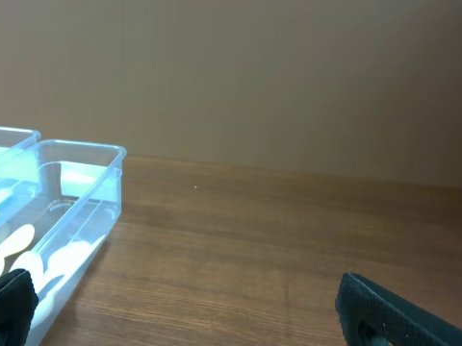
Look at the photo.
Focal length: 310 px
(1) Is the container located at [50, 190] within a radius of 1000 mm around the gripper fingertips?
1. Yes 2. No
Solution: 1.
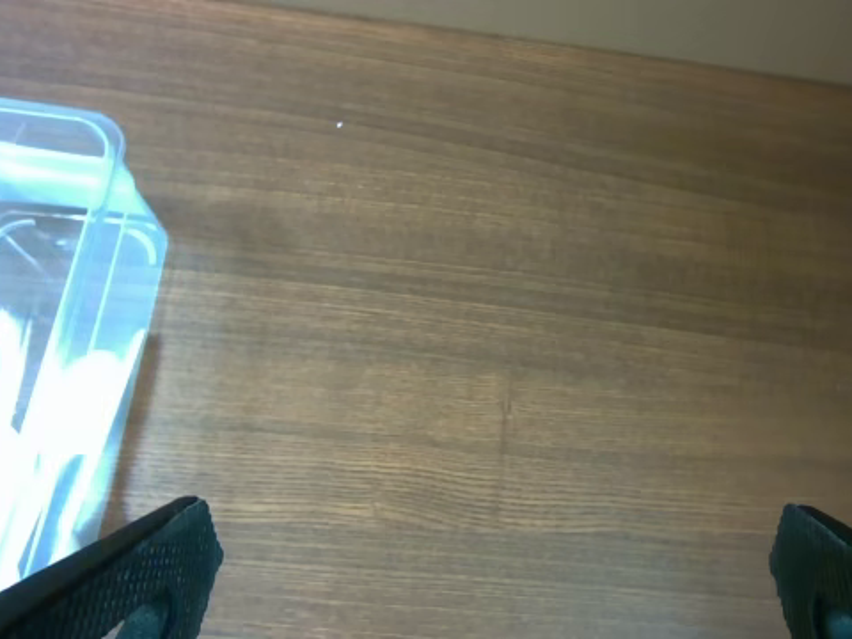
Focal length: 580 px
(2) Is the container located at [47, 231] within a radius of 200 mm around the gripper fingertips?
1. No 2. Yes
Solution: 1.
